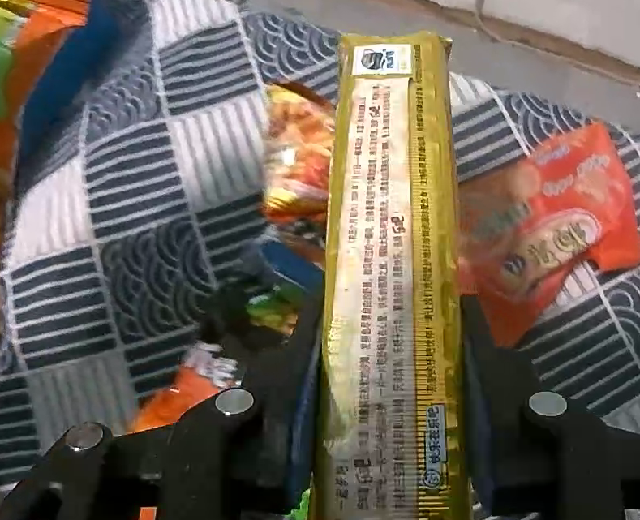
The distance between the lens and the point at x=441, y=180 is 12 cm.
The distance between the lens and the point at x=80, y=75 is 38 cm.
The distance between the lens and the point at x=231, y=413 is 8 cm.
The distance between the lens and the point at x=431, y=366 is 10 cm.
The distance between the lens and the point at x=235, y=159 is 33 cm.
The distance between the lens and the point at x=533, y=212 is 26 cm.
